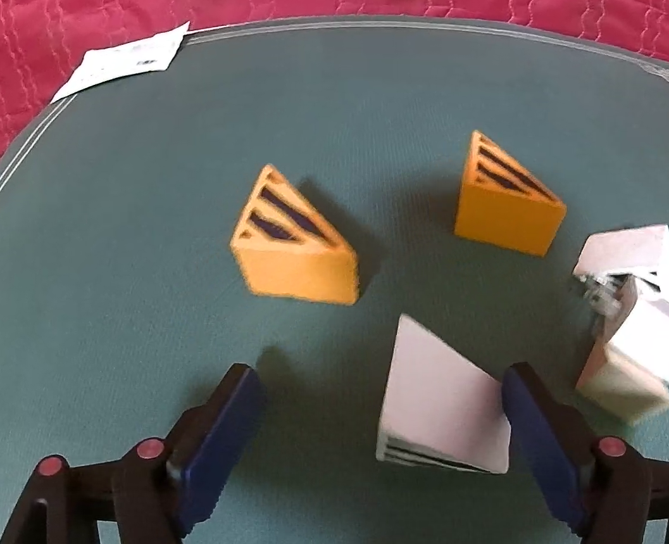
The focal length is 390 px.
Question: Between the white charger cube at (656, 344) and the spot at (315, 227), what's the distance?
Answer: 4.7 inches

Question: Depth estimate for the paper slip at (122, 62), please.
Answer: 12.5 inches

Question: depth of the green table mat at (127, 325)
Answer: 5.7 inches

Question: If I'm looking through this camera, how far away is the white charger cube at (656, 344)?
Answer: 3.6 inches

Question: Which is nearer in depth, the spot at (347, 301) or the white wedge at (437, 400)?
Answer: the white wedge at (437, 400)

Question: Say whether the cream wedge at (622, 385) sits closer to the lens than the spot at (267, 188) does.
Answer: yes

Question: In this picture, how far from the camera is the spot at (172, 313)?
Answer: 5.8 inches

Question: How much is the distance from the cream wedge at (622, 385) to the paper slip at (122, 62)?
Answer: 18.1 inches

